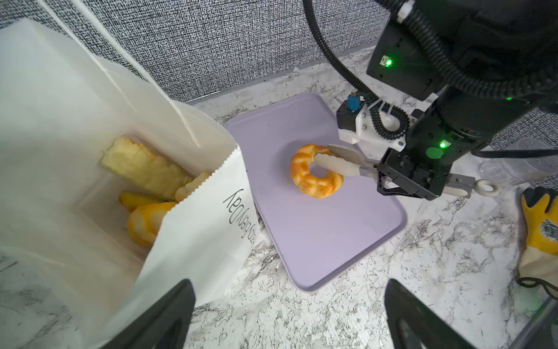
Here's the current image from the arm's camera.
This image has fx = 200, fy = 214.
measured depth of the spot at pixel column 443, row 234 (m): 0.399
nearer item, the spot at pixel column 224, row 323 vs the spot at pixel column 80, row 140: spot at pixel column 80, row 140
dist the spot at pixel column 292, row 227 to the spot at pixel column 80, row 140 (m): 0.318
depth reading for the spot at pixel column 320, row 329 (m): 0.314
